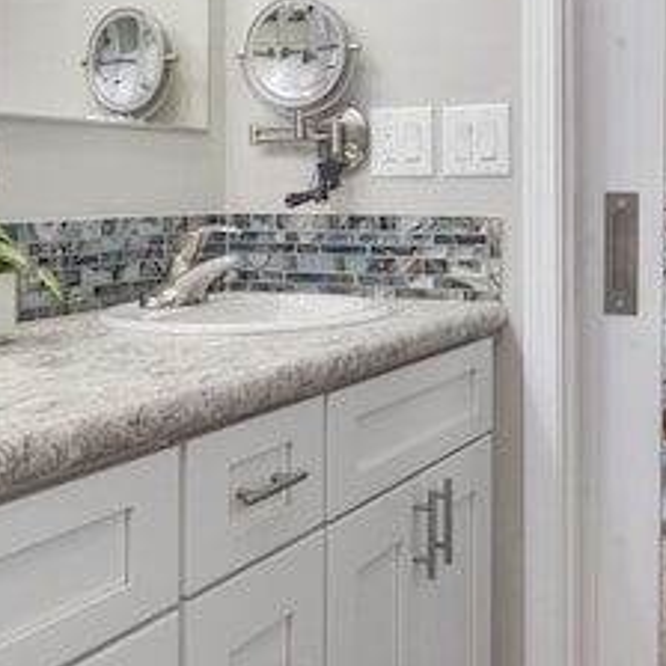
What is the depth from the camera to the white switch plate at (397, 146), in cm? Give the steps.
Edges: (401, 107), (401, 177)
Actual size across the line of sight ≈ 12.8 cm
Size in the image = 177 - 107 = 70 px
Focal length ≈ 1130 px
Depth = focal length × actual size / size in the image = 1130 × 12.8 / 70 = 206.6 cm
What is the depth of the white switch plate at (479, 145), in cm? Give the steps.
Edges: (475, 104), (475, 177)
Actual size across the line of sight ≈ 12.9 cm
Size in the image = 177 - 104 = 73 px
Depth = focal length × actual size / size in the image = 1130 × 12.9 / 73 = 199.7 cm
